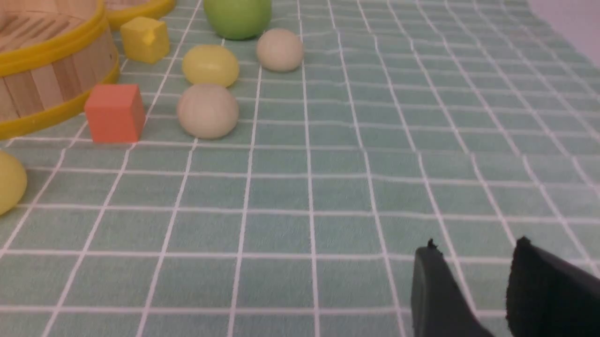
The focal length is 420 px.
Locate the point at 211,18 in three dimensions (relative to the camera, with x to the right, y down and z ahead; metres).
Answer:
(-0.116, -0.189, 0.508)

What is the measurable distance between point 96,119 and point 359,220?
22.4cm

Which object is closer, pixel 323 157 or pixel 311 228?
pixel 311 228

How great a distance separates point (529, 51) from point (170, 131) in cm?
46.4

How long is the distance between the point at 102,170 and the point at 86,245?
77 mm

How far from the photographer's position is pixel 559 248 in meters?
0.299

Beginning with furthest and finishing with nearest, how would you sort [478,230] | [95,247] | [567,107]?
[567,107], [478,230], [95,247]

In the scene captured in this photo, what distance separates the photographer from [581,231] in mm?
313

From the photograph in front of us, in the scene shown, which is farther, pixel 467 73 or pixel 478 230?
pixel 467 73

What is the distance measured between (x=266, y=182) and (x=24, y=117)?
0.210 meters

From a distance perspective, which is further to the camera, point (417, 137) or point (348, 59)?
point (348, 59)

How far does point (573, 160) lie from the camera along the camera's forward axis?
0.381 metres

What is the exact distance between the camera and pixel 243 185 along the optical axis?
1.077 ft

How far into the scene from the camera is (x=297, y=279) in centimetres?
26.6

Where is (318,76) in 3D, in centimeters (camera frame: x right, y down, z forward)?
(1.0, -11.1, 47.1)

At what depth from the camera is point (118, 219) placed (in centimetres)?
29.4

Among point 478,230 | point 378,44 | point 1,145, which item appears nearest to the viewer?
point 478,230

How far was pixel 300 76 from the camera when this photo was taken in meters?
0.470

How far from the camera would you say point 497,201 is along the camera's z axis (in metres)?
0.333

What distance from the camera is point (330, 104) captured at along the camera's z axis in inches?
16.87

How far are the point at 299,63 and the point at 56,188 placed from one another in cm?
27.1

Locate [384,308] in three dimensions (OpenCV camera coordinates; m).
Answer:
(0.045, 0.079, 0.253)

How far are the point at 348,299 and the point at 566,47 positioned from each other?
0.521 meters
